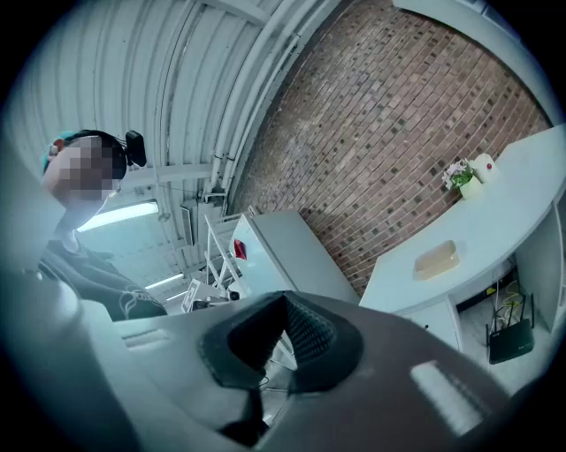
What depth does the camera see the point at (259, 133) at?
1321 millimetres.

Which has the lower depth value, the point at (192, 224) or the point at (307, 184)?
The point at (307, 184).

How much farther than the point at (380, 297) is the point at (359, 244) from the camera?
484 millimetres.

I'd like to know which is nearer the camera: the point at (292, 259) or the point at (263, 132).
The point at (292, 259).

